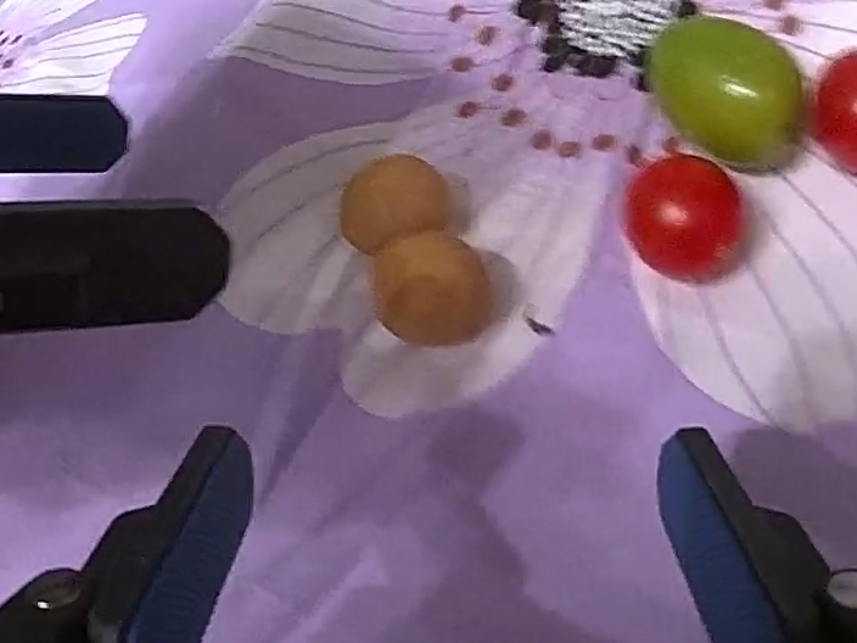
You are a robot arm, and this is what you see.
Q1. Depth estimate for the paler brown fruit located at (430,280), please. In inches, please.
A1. 6.3 in from the camera.

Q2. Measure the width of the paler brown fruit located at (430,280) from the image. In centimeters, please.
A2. About 2.6 cm, judging by the image.

